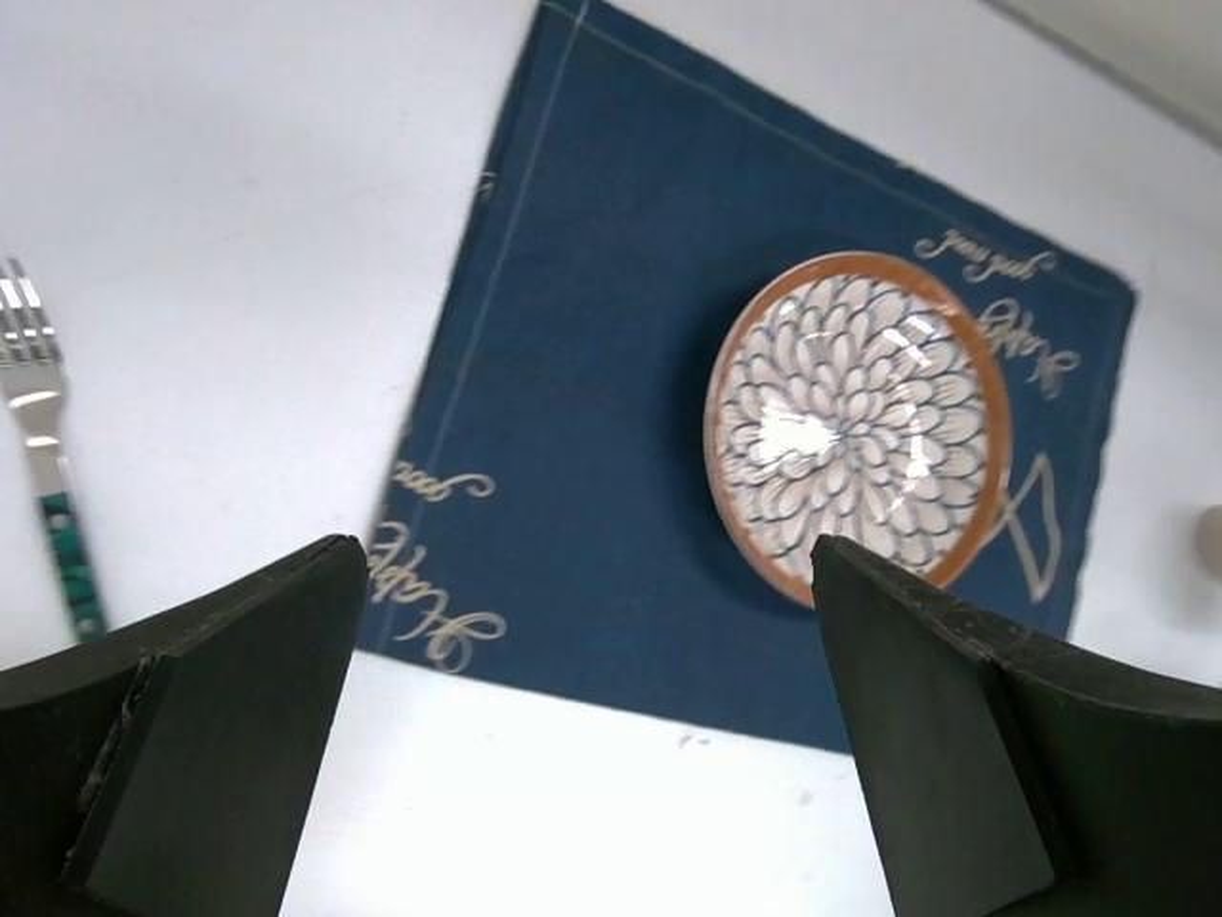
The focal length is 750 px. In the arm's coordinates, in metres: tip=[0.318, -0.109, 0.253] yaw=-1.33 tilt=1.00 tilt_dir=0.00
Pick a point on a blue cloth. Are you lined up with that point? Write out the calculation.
Blue cloth: pixel (554, 554)
Going straight down, the gripper lands at: (442, 533)
Gap right in the picture ≈ 0.058 m
Gap up in the picture ≈ -0.012 m
Picture right, in the arm's axes = (cos(yaw), sin(yaw)) = (cos(-1.33), sin(-1.33)) = (0.238, -0.971)
Picture up, in the arm's axes = (-sin(yaw), cos(yaw)) = (0.971, 0.238)
Move = gap right * picture right + gap up * picture up = 0.058 * (0.238, -0.971) + (-0.012) * (0.971, 0.238) = (0.002, -0.059) m
New position = tip + move = (0.318, -0.109) + (0.002, -0.059) = (0.320, -0.168) m
Distance to move = sqrt(0.002^2 + (-0.059)^2) = 0.059 m
Lined up (within 0.02 m)? 0.059 >= 0.02, so no
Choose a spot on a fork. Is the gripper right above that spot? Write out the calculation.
Fork: pixel (31, 367)
Going straight down, the gripper lands at: (442, 533)
Gap right in the picture ≈ -0.173 m
Gap up in the picture ≈ 0.073 m
Picture right, in the arm's axes = (cos(yaw), sin(yaw)) = (cos(-1.33), sin(-1.33)) = (0.238, -0.971)
Picture up, in the arm's axes = (-sin(yaw), cos(yaw)) = (0.971, 0.238)
Move = gap right * picture right + gap up * picture up = -0.173 * (0.238, -0.971) + 0.073 * (0.971, 0.238) = (0.030, 0.185) m
New position = tip + move = (0.318, -0.109) + (0.030, 0.185) = (0.348, 0.076) m
Distance to move = sqrt(0.030^2 + 0.185^2) = 0.187 m
Lined up (within 0.02 m)? 0.187 >= 0.02, so no
